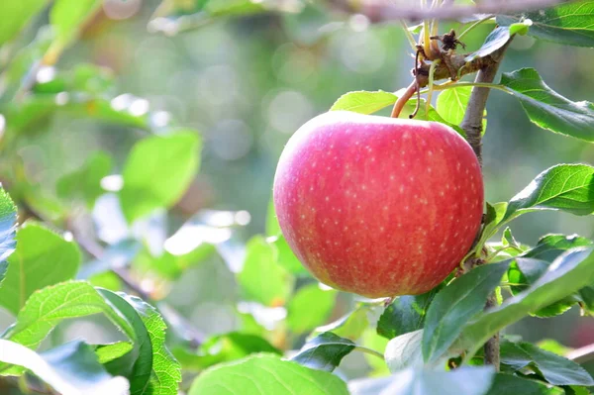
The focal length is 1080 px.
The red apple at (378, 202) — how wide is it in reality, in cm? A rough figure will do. 8
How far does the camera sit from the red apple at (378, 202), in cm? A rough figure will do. 41
